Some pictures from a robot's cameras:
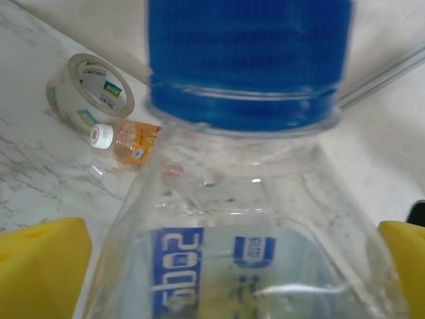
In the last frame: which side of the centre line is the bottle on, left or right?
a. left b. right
a.

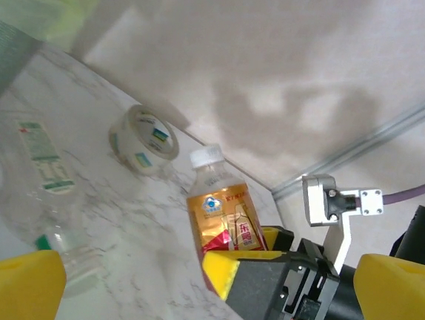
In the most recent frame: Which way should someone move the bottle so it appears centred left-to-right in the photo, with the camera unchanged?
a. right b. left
a.

